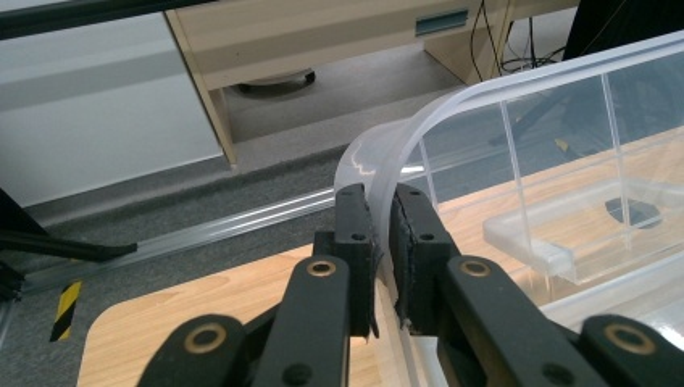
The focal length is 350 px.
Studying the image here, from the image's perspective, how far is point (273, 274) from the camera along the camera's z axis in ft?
1.138

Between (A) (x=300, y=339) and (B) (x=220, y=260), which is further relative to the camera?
(B) (x=220, y=260)

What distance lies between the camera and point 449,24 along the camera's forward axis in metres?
1.290

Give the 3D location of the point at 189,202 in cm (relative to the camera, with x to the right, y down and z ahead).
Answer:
(-55.3, 3.4, 126.1)

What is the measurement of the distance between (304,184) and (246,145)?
358 millimetres

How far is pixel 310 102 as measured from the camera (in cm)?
164.1

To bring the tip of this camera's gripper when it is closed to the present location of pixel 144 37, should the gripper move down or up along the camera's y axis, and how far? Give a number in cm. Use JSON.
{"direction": "up", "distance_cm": 44.8}

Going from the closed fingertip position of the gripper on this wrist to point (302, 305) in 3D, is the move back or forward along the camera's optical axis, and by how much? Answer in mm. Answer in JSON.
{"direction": "back", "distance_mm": 52}

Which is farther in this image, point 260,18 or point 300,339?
point 260,18

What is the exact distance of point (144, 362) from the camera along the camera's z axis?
297 mm

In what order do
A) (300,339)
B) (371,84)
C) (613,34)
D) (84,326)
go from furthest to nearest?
1. (371,84)
2. (613,34)
3. (84,326)
4. (300,339)

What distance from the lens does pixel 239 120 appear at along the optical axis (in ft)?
5.222

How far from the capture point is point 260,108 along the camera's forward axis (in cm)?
164.0

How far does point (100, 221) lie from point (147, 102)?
469mm

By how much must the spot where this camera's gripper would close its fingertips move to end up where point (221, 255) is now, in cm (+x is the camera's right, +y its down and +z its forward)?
(-38.8, 18.9, 98.1)

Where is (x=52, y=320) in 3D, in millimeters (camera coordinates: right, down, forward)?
(-821, 360, 981)

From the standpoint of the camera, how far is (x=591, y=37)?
1190 mm

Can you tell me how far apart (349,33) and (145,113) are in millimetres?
723

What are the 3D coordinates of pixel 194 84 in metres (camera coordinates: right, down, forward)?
(-0.483, -0.353, 1.135)

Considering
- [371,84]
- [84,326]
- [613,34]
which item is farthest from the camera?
[371,84]

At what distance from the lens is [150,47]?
1.007m

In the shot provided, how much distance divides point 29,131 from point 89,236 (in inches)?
14.51

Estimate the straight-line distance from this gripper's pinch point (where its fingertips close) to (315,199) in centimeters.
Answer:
111.4

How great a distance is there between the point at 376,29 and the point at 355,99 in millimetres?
444

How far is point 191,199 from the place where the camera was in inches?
49.94

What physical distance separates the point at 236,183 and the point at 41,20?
74.7cm

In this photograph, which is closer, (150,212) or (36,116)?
(36,116)
